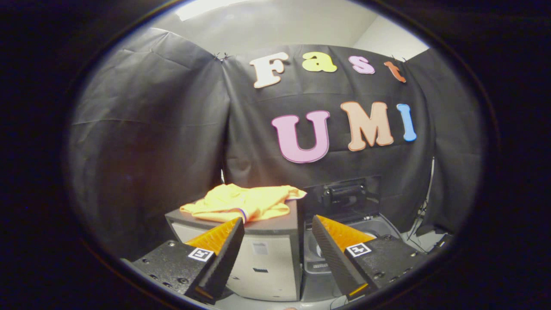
Q: Determine whether pixel x=193, y=233 is positioned at a distance of less than 20 cm from the camera.
a. No
b. Yes
A: a
Q: What is the distance between the camera and the grey cabinet at pixel x=262, y=258?
a. 47.0 cm
b. 15.7 cm
c. 27.2 cm
A: c
Q: At what distance from the camera does pixel x=196, y=168 appear?
a. 200.9 cm
b. 61.3 cm
c. 33.8 cm
d. 110.9 cm
A: b
Q: farther from camera: pixel x=304, y=165 or pixel x=351, y=237?
a. pixel x=351, y=237
b. pixel x=304, y=165
A: b
Q: At what distance from the camera does pixel x=281, y=124 appear?
a. 72.6 cm
b. 33.3 cm
A: a
Q: Estimate how far pixel x=304, y=165 lies from the grey cabinet at pixel x=262, y=258 in the physical scene.
a. 55.2 cm
b. 431.4 cm
c. 217.3 cm
d. 109.5 cm
A: a
Q: the depth at pixel x=218, y=221?
a. 15.9 cm
b. 27.8 cm
A: b
